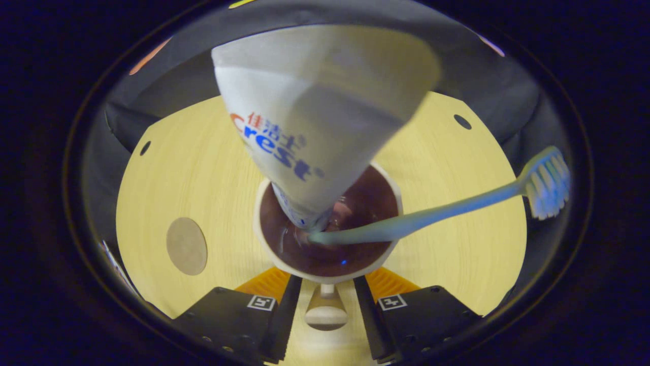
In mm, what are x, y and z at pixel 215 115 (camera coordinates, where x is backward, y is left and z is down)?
(-245, 231, -170)

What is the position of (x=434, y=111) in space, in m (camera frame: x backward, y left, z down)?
(-0.261, -0.239, -0.193)

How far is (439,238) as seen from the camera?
0.164m

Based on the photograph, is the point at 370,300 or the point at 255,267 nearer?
the point at 370,300

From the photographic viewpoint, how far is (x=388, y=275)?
0.099 m

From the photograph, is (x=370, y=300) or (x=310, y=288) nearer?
(x=370, y=300)

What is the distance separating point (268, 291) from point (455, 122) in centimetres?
44.5

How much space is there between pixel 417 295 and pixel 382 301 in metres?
0.021

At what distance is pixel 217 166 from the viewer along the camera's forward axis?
19.8 cm

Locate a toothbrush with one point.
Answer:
(431,211)

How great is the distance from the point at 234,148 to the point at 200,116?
19.7 cm

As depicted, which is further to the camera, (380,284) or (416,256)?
(416,256)

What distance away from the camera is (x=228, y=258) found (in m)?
0.152

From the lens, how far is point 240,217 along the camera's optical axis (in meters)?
0.172

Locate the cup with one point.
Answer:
(327, 277)

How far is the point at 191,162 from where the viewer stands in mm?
201

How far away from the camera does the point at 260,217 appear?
0.077m

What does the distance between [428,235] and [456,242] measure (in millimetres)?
57

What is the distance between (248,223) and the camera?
0.169 metres
